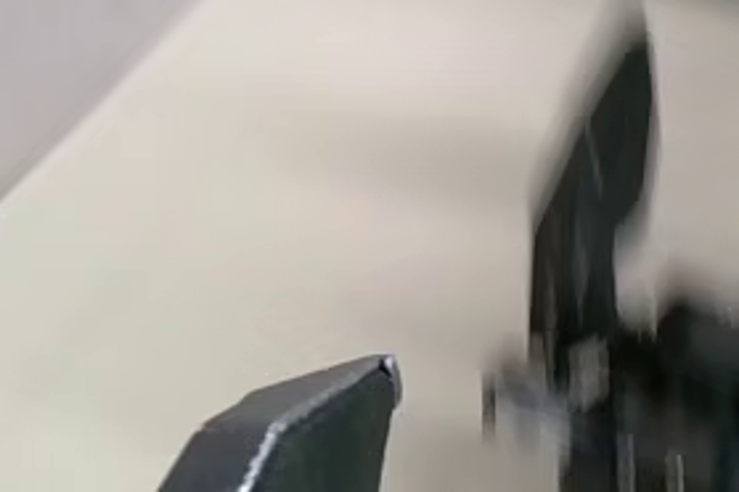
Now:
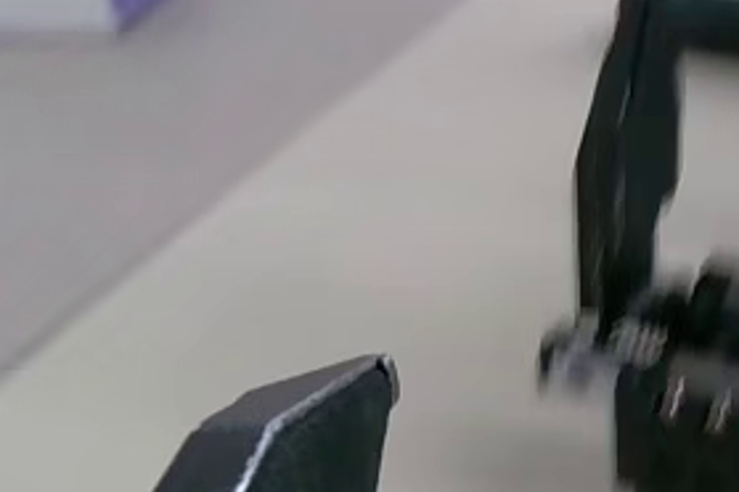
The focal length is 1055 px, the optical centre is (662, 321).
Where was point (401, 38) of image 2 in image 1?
out of view
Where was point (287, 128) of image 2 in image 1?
[147, 20]
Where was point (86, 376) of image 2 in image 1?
out of view
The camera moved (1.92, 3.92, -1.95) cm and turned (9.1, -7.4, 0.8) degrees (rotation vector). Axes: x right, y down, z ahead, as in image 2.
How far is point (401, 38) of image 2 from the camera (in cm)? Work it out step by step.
Match in image 1: out of view, so can't triangulate
Estimated depth ≈ 58.0 cm
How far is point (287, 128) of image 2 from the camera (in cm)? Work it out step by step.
Match in image 1: (147, 20)
Lens distortion: small
With the camera's turn undone = (147, 20) rotated by (-9.1, 7.4, -0.8) degrees = (317, 211)
Disparity in y = 211 − 128 = 83 px
Pixels from centre = 211 − 321 = -110 px
Depth = (focal length × move down − pixels from centre × move ahead) / disparity = (1055 × 3.92 − (-110) × (-1.95)) / 83 = (4135.6 − 214.5) / 83 = 3921.1 / 83 = 47.2 cm
